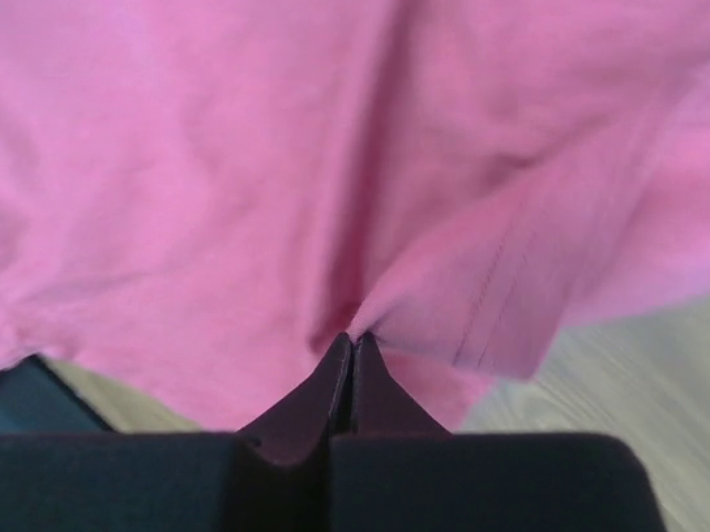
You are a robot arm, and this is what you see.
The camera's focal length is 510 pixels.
Of the pair the spot at (457, 102) and the spot at (80, 363), the one farther out is the spot at (80, 363).
The straight-line distance between the spot at (69, 307) and the spot at (80, 363) is 3.0 cm.
The range from the camera to the spot at (471, 294) is 17.5 cm.
Between the spot at (309, 356) and the spot at (582, 147), the greater distance from the camera belongs to the spot at (309, 356).
